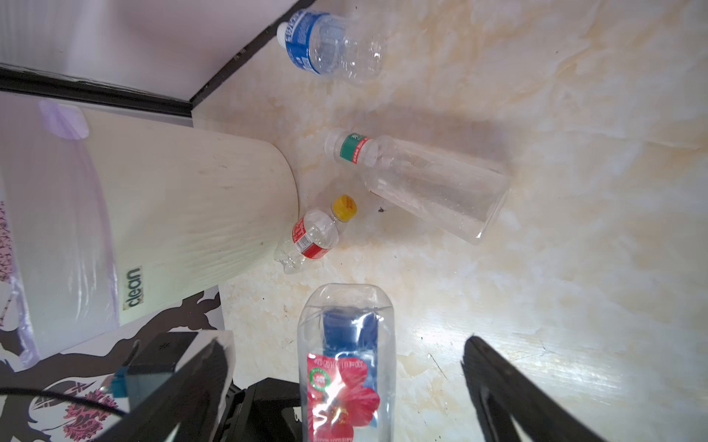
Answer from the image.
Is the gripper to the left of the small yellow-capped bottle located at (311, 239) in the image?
No.
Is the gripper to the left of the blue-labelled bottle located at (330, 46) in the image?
No.
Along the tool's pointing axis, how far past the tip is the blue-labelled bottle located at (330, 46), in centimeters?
30.2
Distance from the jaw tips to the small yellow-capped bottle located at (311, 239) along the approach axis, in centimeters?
22.0
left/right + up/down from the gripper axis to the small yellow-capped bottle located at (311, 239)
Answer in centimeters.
left 4.0, then down 9.7
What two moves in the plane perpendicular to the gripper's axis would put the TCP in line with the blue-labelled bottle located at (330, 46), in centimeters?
left 1.2, then up 11.9
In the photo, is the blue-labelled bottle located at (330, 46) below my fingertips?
No.
